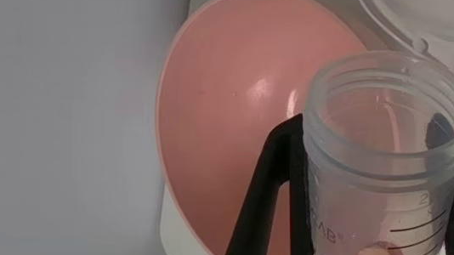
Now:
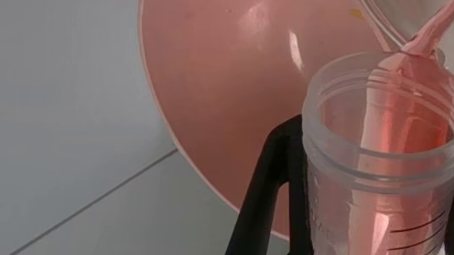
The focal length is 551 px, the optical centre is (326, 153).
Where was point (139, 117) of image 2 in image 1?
[133, 219]
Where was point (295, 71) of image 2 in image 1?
hidden
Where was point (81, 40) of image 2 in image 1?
[94, 127]
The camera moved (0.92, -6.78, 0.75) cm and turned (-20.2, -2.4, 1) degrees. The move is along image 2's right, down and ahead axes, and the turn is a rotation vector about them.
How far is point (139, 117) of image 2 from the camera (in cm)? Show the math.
In image 1: (133, 219)
Lens distortion: small
With the camera's turn undone = (133, 219) rotated by (20.2, 2.4, -1) degrees = (155, 26)
Parallax in y = 26 - 117 = -91 px
Pixels from centre = 26 - 153 = -127 px
Depth = (focal length × move down - pixels from centre × move ahead) / parallax = (551 × (-6.78) - (-127) × 0.75) / (-91) = (-3735.78 - (-95.25)) / (-91) = -3640.53 / (-91) = 40.0 cm
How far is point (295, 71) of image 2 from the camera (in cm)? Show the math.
In image 1: hidden, so can't triangulate
Estimated depth ≈ 30.0 cm
